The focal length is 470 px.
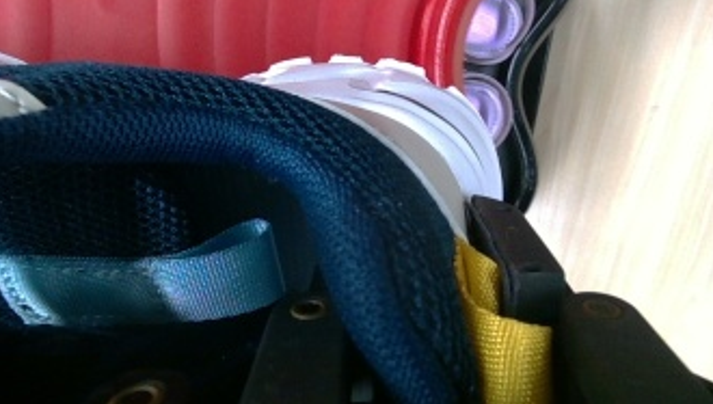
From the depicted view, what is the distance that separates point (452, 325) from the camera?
0.072m

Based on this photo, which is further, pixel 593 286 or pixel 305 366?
pixel 593 286

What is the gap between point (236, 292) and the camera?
3.93 inches

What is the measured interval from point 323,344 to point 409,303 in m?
0.014

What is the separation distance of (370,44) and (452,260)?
0.120 m

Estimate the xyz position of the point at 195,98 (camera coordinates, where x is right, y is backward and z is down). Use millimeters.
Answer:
(-27, -79, -17)

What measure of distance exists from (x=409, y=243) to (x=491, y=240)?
0.84 inches

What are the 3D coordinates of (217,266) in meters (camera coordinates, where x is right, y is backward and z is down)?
(-0.028, -0.098, 0.013)

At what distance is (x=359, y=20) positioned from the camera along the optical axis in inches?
6.89

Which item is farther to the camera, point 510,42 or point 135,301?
point 510,42

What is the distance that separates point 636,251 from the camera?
436mm

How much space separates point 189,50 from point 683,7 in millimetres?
418

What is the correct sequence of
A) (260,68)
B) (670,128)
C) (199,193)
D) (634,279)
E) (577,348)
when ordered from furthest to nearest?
(634,279)
(670,128)
(260,68)
(199,193)
(577,348)

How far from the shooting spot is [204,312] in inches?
3.93

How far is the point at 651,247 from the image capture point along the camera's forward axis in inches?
16.91

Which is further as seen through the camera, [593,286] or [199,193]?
[593,286]

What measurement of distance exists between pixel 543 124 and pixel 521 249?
1.333ft

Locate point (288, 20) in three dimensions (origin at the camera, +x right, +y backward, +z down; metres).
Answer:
(-0.025, -0.174, -0.067)

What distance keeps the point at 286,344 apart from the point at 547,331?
0.039 m

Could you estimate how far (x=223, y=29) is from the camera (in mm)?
171

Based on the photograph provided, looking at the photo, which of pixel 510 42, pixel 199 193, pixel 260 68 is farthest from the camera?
pixel 510 42

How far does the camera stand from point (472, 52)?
338 mm

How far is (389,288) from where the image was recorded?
7.1cm
